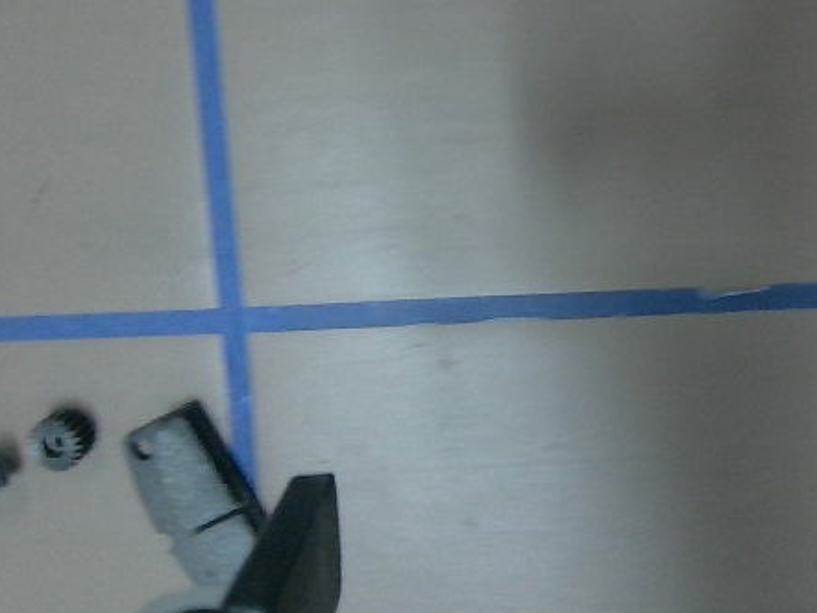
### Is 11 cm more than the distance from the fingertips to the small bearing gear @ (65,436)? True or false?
False.

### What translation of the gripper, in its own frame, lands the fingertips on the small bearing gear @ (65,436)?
Left: 18.9 cm, down: 5.8 cm, forward: 15.8 cm.

